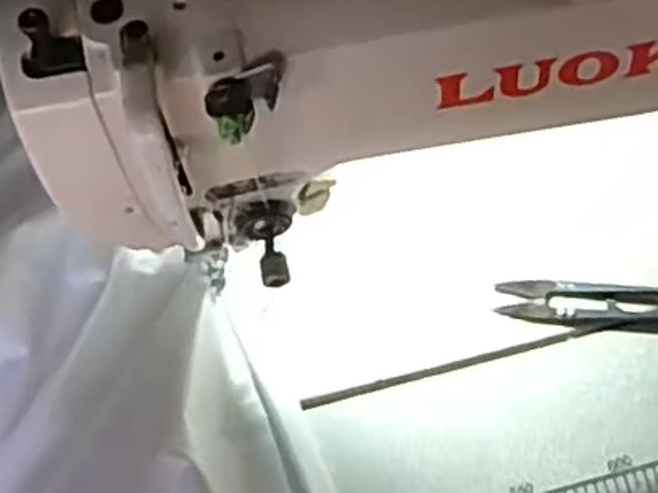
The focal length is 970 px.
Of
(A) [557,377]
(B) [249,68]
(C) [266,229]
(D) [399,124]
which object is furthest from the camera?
(A) [557,377]

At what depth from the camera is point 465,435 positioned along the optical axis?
0.488m

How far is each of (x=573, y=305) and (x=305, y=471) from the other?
0.166 meters

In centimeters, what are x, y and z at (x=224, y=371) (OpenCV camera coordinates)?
(-5.2, 6.3, 50.4)

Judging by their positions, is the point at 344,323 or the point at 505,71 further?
the point at 344,323

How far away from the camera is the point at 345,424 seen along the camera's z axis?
0.499 m

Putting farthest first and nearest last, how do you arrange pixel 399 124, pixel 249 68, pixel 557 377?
1. pixel 557 377
2. pixel 399 124
3. pixel 249 68

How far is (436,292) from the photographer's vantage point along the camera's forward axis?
53.8cm

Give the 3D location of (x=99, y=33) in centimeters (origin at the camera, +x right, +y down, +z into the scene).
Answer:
(-8.0, -7.6, 34.5)

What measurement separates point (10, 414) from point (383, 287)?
0.660 feet

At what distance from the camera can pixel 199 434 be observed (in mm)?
469

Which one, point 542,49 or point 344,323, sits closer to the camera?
point 542,49

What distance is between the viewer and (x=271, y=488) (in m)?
0.476

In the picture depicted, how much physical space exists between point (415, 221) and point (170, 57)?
252mm

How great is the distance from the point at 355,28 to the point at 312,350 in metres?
0.228

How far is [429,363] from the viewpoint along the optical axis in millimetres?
513

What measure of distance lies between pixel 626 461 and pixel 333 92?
0.253 m

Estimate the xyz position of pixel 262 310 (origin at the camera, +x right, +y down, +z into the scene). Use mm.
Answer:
(-36, 34, 538)

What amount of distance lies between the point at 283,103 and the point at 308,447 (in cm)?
20.7

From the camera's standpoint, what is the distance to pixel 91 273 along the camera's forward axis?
49.7 cm

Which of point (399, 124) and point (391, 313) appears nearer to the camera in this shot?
point (399, 124)

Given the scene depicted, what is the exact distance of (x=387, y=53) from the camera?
343 mm

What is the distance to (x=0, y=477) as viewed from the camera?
0.461m
